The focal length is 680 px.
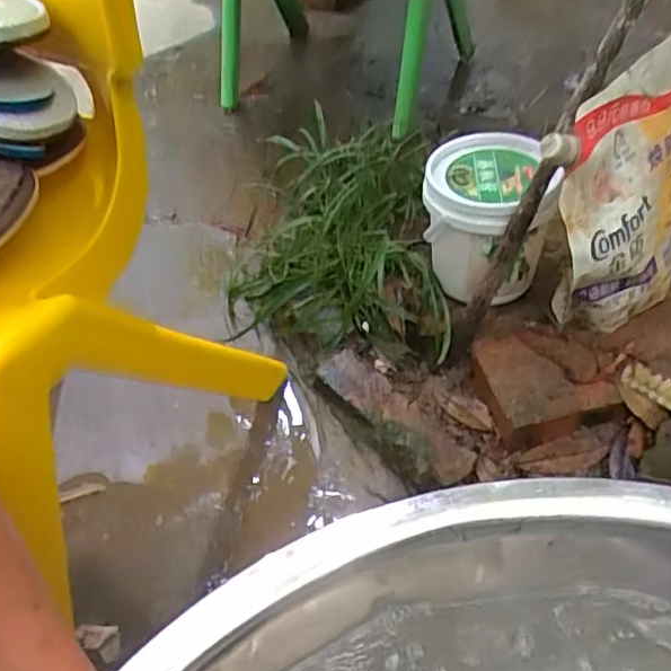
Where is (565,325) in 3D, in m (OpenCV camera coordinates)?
(0.223, -0.010, 0.669)

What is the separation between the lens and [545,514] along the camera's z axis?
1.387ft

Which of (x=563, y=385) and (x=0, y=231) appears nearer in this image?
(x=0, y=231)

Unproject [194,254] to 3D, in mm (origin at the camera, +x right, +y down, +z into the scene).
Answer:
(-177, -102, 859)

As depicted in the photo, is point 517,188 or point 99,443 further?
point 99,443

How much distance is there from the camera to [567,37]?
1110 millimetres

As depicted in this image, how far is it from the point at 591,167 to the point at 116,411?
51.7 cm

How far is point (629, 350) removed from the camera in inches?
25.30

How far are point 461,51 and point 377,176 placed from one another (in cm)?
46.1

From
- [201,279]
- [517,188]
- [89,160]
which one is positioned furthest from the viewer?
[201,279]

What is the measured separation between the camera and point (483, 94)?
3.636 feet

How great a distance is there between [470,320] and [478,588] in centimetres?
27.7

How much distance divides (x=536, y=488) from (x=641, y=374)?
0.786 ft

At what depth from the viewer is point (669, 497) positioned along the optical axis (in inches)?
16.37

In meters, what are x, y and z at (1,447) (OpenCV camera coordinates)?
(-0.203, 0.068, 0.409)

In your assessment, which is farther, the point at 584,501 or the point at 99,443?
the point at 99,443

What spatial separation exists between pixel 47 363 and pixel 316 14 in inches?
43.18

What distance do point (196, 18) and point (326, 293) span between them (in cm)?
92.9

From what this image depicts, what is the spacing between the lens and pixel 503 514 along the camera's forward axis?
1.383 ft

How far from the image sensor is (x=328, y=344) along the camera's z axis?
699mm

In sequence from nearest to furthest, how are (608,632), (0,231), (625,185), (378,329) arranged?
1. (0,231)
2. (608,632)
3. (625,185)
4. (378,329)

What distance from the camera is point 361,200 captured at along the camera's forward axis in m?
0.78

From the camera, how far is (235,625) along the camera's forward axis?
37.7cm
